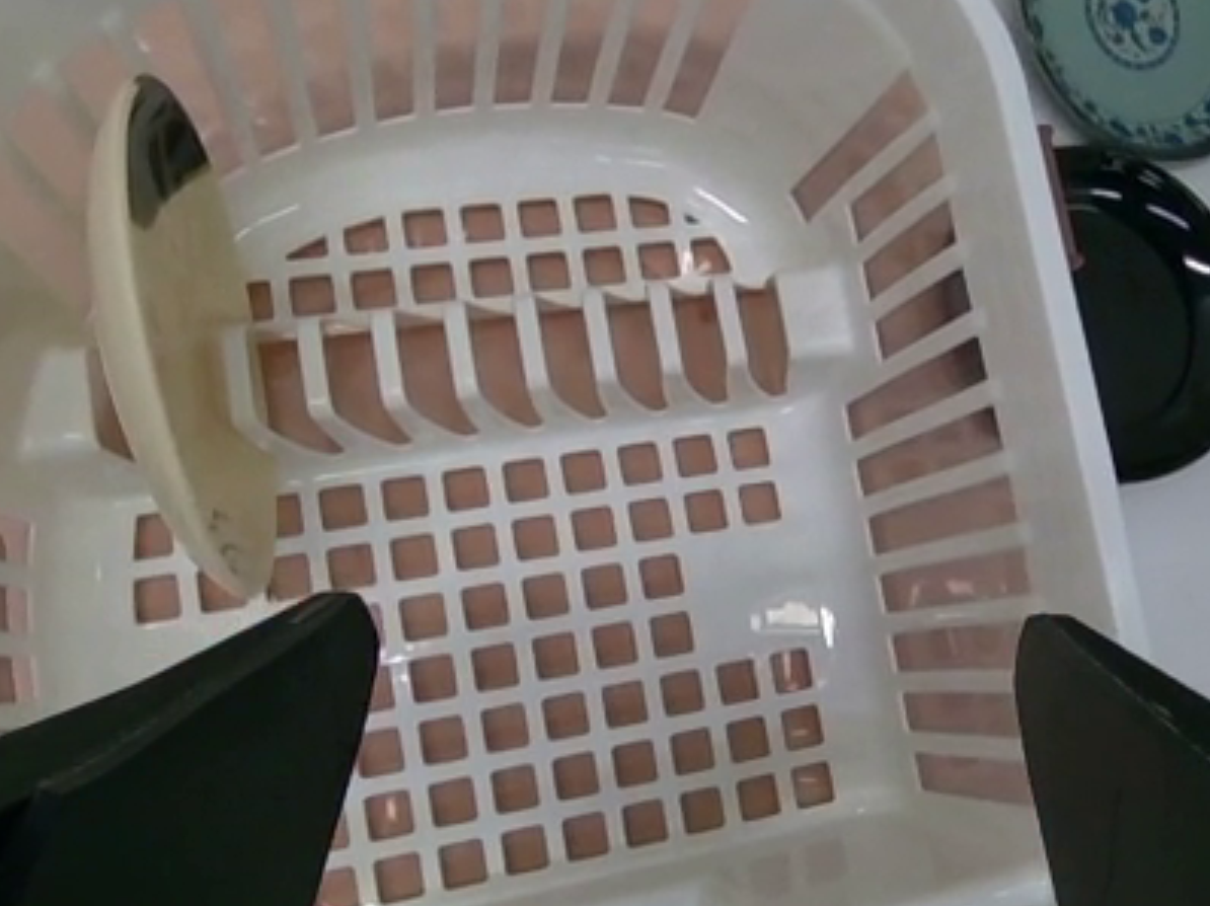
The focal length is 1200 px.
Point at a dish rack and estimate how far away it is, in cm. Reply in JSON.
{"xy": [658, 369], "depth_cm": 44.8}
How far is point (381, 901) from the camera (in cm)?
40.8
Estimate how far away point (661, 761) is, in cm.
43.9
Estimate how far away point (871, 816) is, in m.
0.45
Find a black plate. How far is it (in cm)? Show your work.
Position in the image: (1165, 299)
Edge pixels: (1132, 158), (1200, 454)
Apparent span = sqrt((1200 - 1132)^2 + (454 - 158)^2) = 304 px
True span ≈ 13.6 cm
Depth = focal length * true span / apparent span = 1200 * 13.6 / 304 = 53.7 cm
